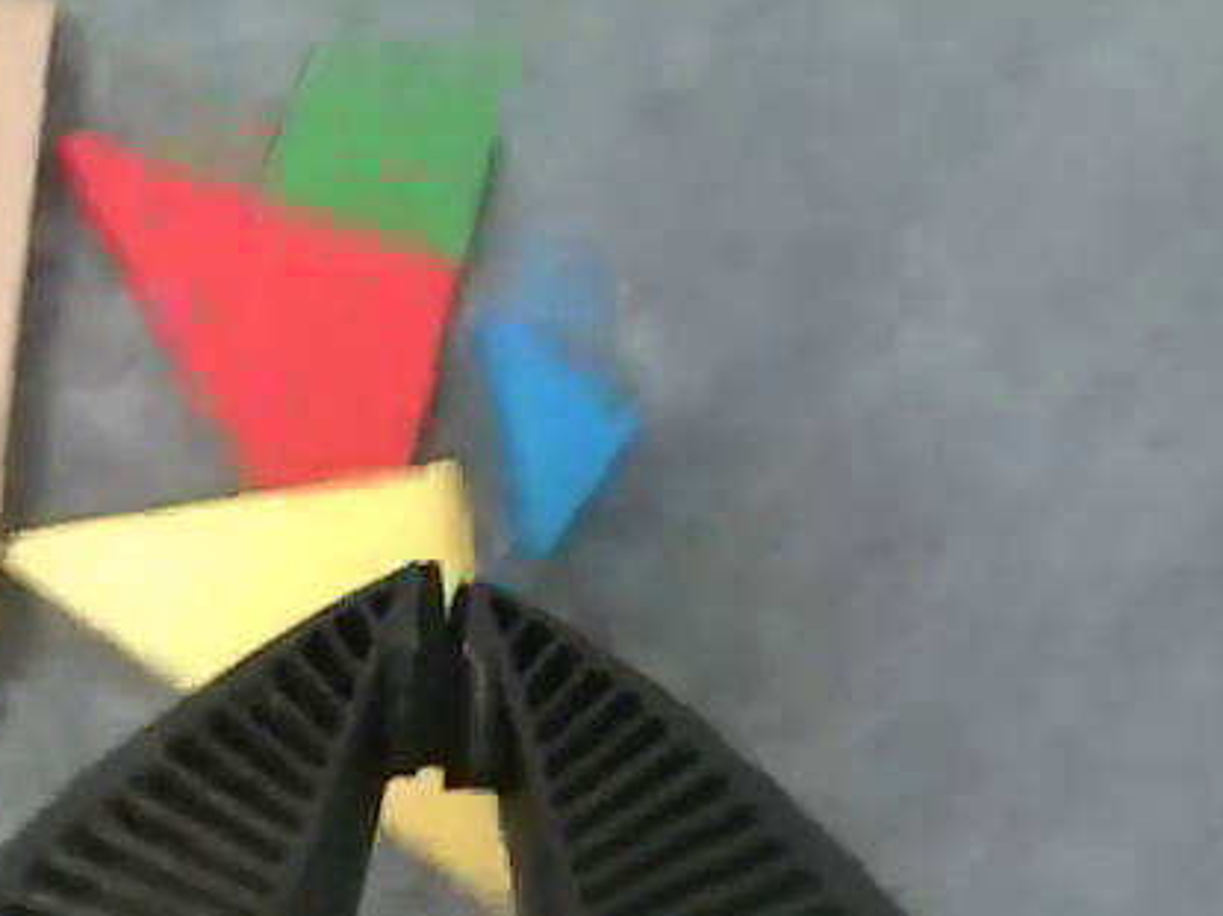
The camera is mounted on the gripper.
In a coordinate system for this image where y increases upward, would the yellow triangle at pixel column 243, row 564 get a lower y value than the green square?
Yes
If the yellow triangle at pixel column 243, row 564 were stacked directly on top of the small light blue triangle at pixel column 549, row 416, which way would the yellow triangle at pixel column 243, row 564 have to shift sideways in the image: right or left?
Right
If a tracker's offset is estimated x minus true x (rightward positive), and it put the estimate on the small light blue triangle at pixel column 549, row 416 when the truth was the yellow triangle at pixel column 243, row 564, is the offset positive or negative?
Positive
Suppose the left side of the image were blacked out. Would the green square be hidden?
Yes
